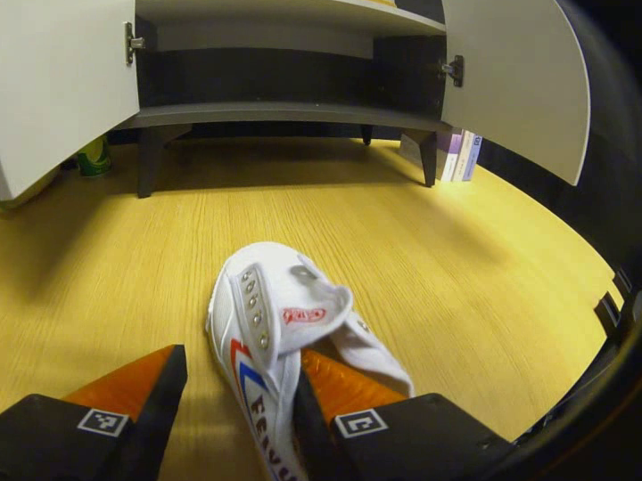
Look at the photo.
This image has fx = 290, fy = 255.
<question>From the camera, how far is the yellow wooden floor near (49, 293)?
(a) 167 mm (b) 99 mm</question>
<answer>(a)</answer>
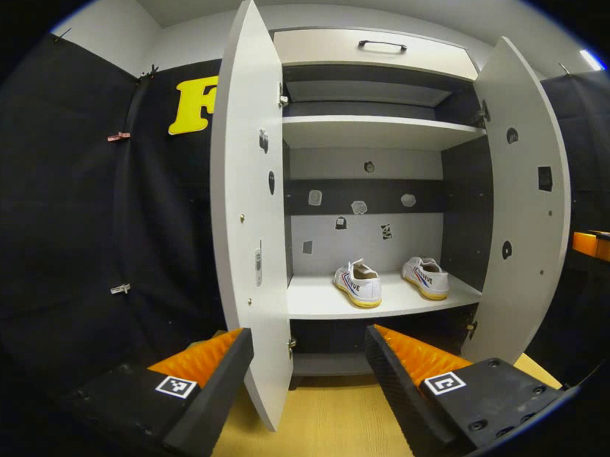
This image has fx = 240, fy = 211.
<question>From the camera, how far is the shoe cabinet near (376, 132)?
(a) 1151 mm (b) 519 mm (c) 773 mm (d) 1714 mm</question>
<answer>(b)</answer>
